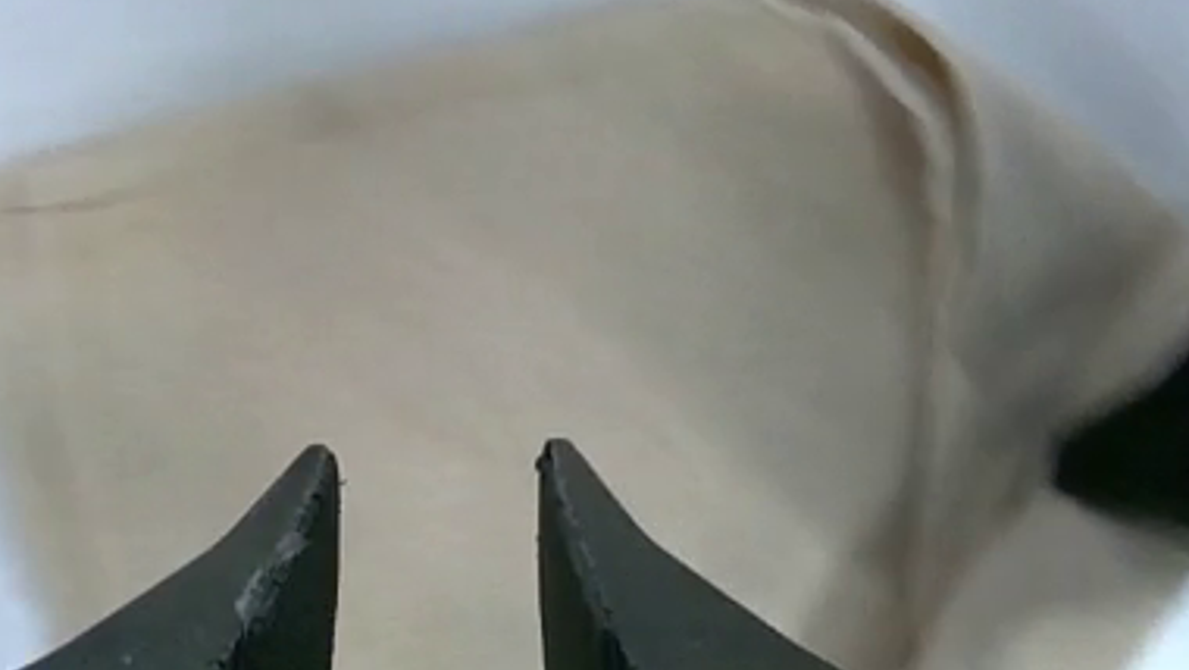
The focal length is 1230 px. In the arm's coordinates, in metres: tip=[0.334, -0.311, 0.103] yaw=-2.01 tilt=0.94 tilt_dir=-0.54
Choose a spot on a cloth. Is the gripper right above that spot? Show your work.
Cloth: at (721, 230)
Going straight down, the gripper lands at: (372, 425)
Gap right in the image: about 0.072 m
Gap up in the image: about 0.039 m
Image right, in the arm's axes = (cos(yaw), sin(yaw)) = (cos(-2.01), sin(-2.01)) = (-0.425, -0.905)
Image up, in the arm's axes = (-sin(yaw), cos(yaw)) = (0.905, -0.425)
Move = gap right * image right + gap up * image up = 0.072 * (-0.425, -0.905) + 0.039 * (0.905, -0.425) = (0.005, -0.082) m
New position = tip + move = (0.334, -0.311) + (0.005, -0.082) = (0.339, -0.393) m
Distance to move = sqrt(0.005^2 + (-0.082)^2) = 0.082 m
Lined up (within 0.02 m)? 0.082 >= 0.02, so no
